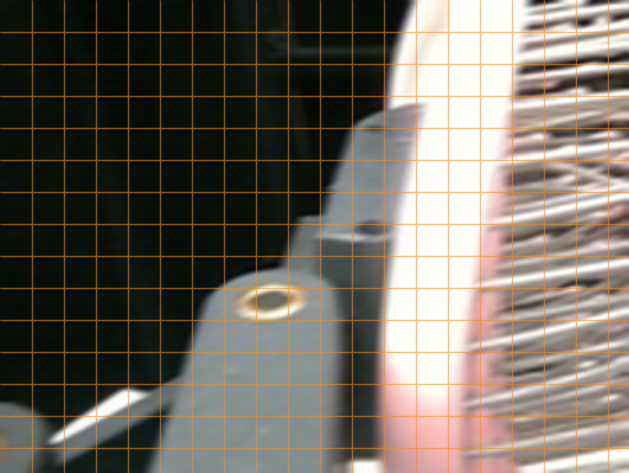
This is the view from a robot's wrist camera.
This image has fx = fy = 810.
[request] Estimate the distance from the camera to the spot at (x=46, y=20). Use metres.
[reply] 1.24 m.
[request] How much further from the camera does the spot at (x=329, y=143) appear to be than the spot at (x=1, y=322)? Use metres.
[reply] 0.20 m.
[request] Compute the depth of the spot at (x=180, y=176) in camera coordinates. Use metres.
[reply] 1.45 m.
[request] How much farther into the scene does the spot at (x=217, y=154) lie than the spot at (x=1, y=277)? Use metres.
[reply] 0.24 m.
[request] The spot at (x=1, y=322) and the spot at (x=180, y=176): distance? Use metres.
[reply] 0.36 m.
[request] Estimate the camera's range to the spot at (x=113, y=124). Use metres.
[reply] 1.35 m.
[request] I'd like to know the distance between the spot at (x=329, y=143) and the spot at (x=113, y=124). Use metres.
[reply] 0.36 m.
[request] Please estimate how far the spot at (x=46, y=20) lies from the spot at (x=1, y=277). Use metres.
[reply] 0.38 m.
